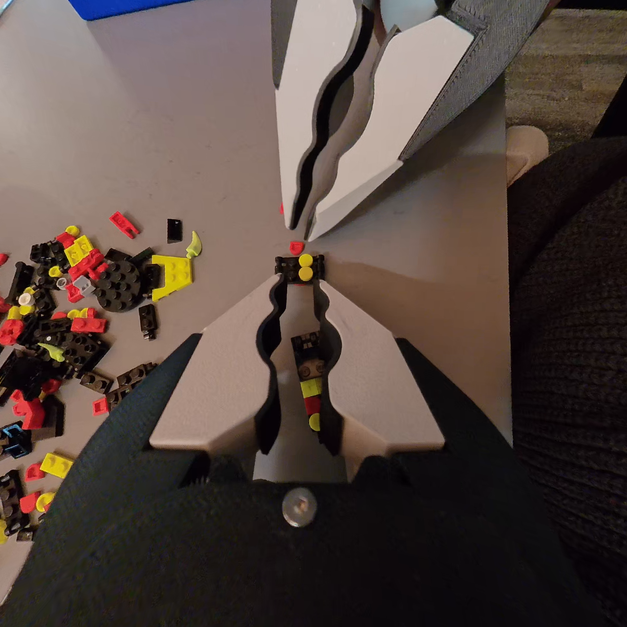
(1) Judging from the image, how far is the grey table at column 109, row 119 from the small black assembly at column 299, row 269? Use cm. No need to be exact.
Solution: About 21 centimeters, straight-line.
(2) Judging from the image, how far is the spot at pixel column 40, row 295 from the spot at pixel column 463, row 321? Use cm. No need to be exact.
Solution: About 25 centimeters, straight-line.
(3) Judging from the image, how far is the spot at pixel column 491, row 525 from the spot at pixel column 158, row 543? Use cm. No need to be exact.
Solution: About 6 centimeters, straight-line.
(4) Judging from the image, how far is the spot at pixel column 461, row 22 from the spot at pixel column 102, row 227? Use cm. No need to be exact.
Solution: About 22 centimeters, straight-line.
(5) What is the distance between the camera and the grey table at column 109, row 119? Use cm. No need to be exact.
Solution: The camera is 22 centimeters from the grey table at column 109, row 119.
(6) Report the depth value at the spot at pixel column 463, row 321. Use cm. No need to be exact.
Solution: 16 centimeters from the camera.
